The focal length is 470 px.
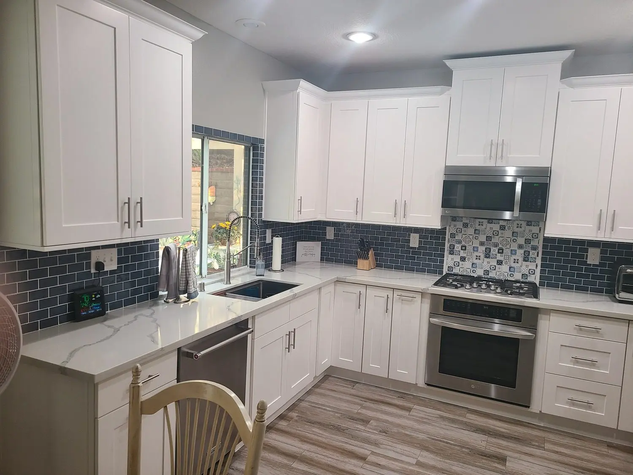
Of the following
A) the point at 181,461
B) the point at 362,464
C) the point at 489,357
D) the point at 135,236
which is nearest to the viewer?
the point at 181,461

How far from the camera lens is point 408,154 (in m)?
3.71

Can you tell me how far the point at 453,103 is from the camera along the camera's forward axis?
11.4 ft

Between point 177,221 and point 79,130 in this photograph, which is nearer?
point 79,130

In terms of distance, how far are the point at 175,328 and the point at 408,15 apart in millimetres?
2154

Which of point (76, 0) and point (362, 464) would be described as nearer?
point (76, 0)

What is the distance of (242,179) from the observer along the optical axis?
12.0 ft

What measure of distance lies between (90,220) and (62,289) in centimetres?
46

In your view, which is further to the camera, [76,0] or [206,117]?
[206,117]

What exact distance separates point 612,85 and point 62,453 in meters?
3.72

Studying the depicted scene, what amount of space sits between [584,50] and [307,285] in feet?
8.34

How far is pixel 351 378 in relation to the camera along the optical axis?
3.85 metres

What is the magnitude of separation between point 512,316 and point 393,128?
5.55 ft

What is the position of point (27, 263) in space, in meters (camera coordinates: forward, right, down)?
(2.05, -1.27, 0.11)

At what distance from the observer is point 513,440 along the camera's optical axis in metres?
3.02

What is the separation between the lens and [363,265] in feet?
13.4

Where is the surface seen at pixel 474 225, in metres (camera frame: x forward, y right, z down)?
(3.84, 1.31, -0.10)

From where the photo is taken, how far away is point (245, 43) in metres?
3.37

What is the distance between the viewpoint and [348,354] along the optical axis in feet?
12.4

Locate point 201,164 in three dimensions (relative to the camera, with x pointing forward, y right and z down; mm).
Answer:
(3154, -782, -492)

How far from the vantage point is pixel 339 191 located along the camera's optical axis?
3.97 meters

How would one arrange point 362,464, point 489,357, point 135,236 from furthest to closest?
1. point 489,357
2. point 362,464
3. point 135,236

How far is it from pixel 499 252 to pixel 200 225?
2.36 metres
